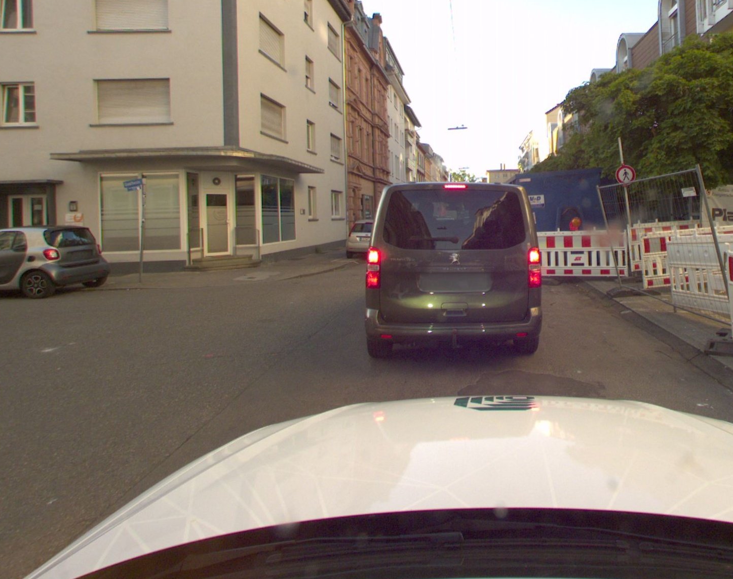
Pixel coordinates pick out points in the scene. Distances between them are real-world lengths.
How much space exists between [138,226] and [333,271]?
5.73 m

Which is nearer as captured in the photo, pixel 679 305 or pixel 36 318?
pixel 679 305

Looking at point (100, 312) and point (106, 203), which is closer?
point (100, 312)

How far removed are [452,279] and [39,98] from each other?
1614 centimetres

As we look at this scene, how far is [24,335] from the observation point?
854 centimetres

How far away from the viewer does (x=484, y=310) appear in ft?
15.8

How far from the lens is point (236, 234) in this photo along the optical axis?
57.1ft

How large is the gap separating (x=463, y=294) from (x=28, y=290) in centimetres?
1099

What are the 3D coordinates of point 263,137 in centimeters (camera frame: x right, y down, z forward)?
(-329, -510, 1733)

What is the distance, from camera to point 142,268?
16.4 meters

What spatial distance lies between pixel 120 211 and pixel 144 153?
236 centimetres

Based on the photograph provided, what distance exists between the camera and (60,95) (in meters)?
16.2

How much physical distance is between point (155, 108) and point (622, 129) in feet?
43.8

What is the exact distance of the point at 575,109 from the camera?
11225mm

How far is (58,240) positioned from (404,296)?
1047cm

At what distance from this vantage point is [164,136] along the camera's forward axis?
15.7 metres

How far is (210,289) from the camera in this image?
498 inches

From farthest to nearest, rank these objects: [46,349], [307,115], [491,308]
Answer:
[307,115] → [46,349] → [491,308]

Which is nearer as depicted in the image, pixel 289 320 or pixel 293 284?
pixel 289 320

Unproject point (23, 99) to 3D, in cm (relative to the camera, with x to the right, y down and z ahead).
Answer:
(-971, -567, 1666)

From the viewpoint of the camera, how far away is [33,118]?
1848 centimetres

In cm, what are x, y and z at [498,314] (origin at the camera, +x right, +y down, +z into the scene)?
(133, 25, 479)

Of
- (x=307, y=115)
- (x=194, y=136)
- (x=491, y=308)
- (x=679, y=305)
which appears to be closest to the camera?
(x=491, y=308)
